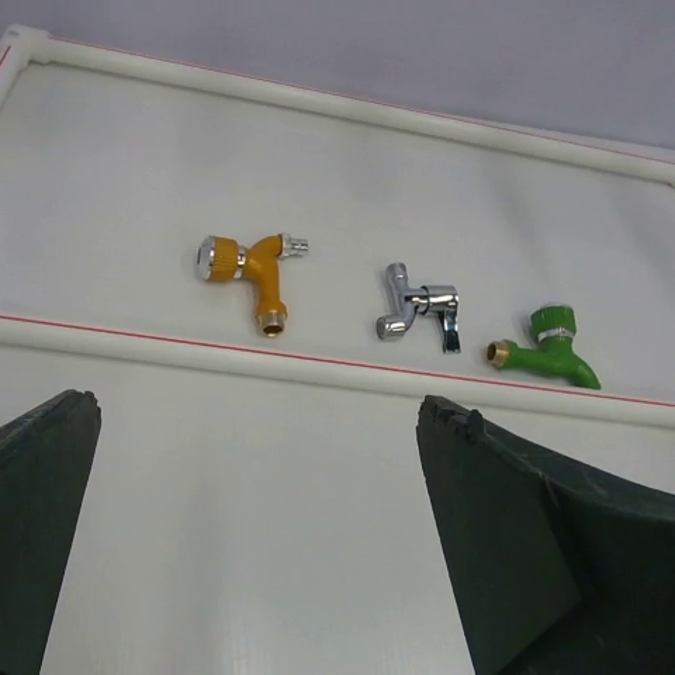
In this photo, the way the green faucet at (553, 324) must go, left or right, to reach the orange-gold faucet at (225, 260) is left.
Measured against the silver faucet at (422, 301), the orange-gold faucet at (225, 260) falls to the left in the image.
